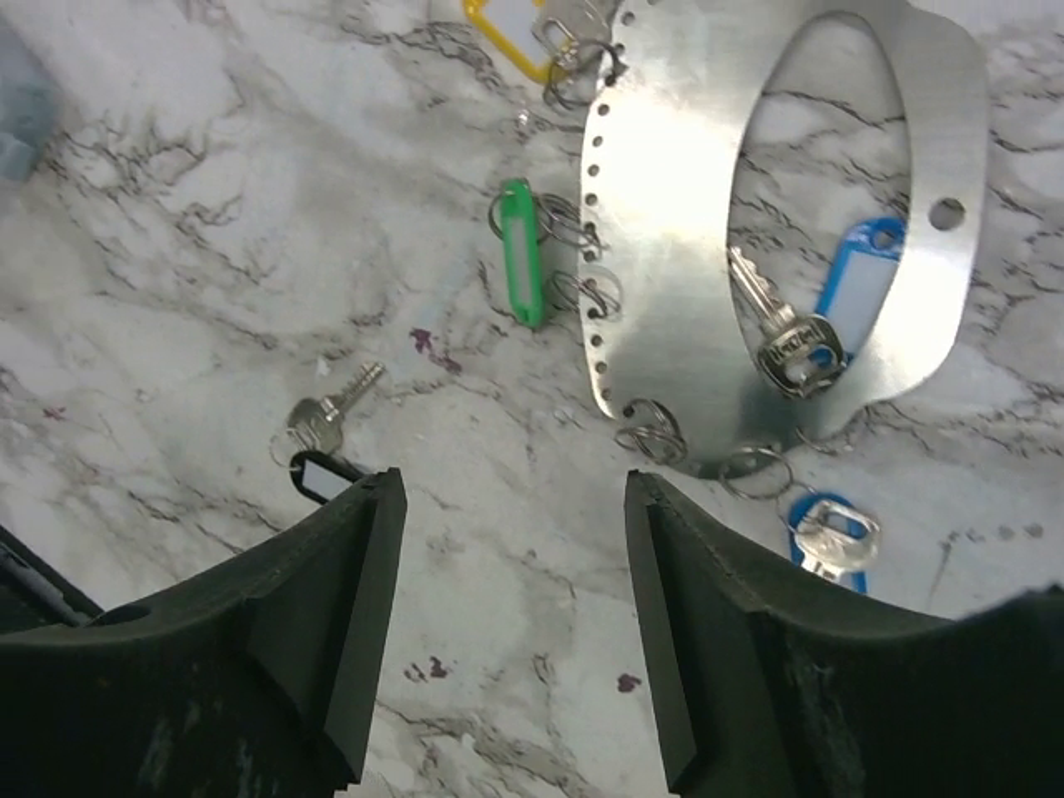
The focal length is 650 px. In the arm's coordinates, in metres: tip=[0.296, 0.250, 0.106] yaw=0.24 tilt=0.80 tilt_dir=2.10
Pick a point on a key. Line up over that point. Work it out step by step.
Key: pixel (800, 353)
Spot straight below the gripper: (594, 430)
Gap right in the picture ≈ 0.069 m
Gap up in the picture ≈ 0.028 m
Picture right, in the arm's axes = (cos(yaw), sin(yaw)) = (cos(0.24), sin(0.24)) = (0.971, 0.238)
Picture up, in the arm's axes = (-sin(yaw), cos(yaw)) = (-0.238, 0.971)
Move = gap right × picture right + gap up × picture up = 0.069 × (0.971, 0.238) + 0.028 × (-0.238, 0.971) = (0.060, 0.044) m
New position = tip + move = (0.296, 0.250) + (0.060, 0.044) = (0.356, 0.294) m
Length of the move = √(0.060² + 0.044²) = 0.074 m
Lined up already (within 0.02 m)? 0.074 ≥ 0.02, so no
